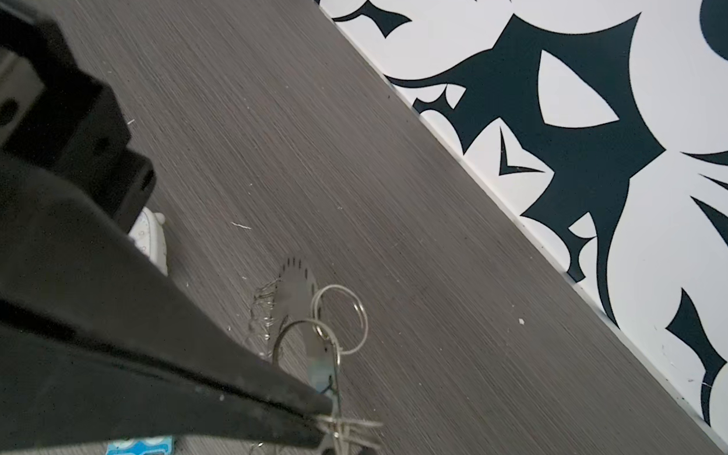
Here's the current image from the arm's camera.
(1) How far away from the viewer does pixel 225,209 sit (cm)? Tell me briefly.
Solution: Around 44.8 centimeters.
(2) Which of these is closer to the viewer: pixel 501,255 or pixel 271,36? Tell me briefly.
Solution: Should be pixel 501,255.
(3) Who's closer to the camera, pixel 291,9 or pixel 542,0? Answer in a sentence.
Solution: Pixel 542,0 is in front.
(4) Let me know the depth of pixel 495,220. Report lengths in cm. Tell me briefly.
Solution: 56.6 centimeters, roughly.
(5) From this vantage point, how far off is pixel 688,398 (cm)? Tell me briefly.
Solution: Estimated at 52.6 centimeters.
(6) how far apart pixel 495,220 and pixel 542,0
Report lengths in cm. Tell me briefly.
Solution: Somewhere around 25.8 centimeters.
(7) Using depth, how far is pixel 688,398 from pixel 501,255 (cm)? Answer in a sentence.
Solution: The distance is about 30.1 centimeters.
